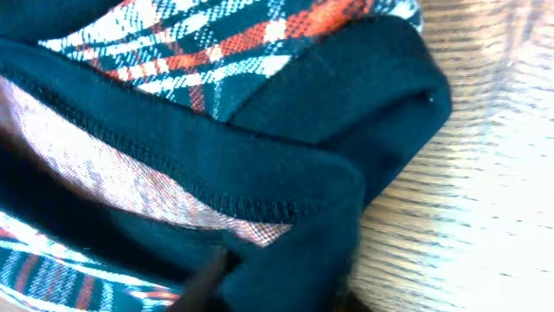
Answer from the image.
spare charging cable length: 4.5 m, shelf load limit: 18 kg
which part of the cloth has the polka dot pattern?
None of it has polka dots; the patterned part is plaid.

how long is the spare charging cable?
4.5 m

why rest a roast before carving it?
Resting helps the meat hold on to its juices when it's cut.

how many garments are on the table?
There is one garment.

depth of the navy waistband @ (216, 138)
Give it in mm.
87 mm

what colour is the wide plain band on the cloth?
dark navy blue

